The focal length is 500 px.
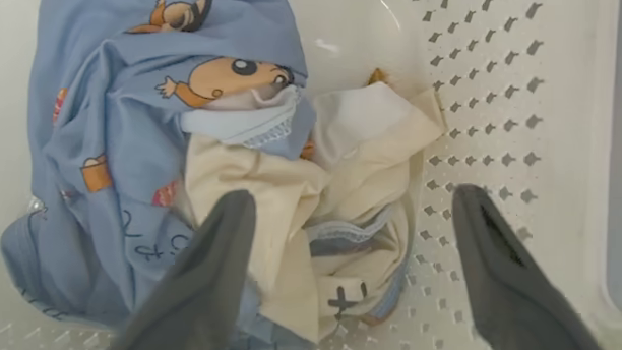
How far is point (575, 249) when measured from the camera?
0.434 ft

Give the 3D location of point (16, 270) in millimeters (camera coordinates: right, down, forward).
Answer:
(-118, 38, 223)

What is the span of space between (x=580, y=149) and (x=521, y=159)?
27 millimetres

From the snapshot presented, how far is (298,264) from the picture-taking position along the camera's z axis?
197 mm

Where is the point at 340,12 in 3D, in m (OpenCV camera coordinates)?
(0.015, -0.078, 0.236)

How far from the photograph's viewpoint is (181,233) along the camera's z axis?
0.635ft

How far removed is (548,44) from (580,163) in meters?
0.04

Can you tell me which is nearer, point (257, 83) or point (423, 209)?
point (257, 83)

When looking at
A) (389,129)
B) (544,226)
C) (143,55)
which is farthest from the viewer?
(389,129)

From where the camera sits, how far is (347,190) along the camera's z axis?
222 mm

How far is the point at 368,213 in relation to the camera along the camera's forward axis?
225mm

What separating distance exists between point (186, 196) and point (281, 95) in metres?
0.05

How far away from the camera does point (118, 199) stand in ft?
0.62

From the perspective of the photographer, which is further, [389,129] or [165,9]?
[389,129]

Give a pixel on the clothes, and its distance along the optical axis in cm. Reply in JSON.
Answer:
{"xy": [158, 147], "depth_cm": 18.3}

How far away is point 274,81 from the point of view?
182 millimetres

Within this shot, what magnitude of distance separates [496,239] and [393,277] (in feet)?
0.46

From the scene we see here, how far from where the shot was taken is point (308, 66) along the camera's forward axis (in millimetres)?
237
